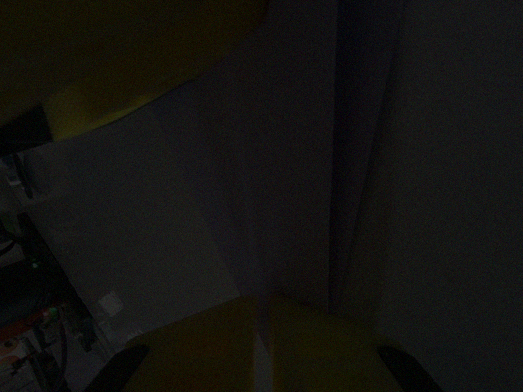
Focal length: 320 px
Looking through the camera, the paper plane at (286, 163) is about 76 mm away.
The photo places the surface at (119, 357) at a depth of 60 mm.
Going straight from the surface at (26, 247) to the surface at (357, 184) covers 474 mm.
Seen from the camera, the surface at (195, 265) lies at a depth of 126 mm.
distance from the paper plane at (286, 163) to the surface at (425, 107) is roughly 33 mm
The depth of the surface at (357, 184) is 64 mm.
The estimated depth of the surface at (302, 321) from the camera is 74 mm.
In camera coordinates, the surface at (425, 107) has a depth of 52 mm.
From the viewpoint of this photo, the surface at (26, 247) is 408 mm away.
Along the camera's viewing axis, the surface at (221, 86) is 83 mm out.
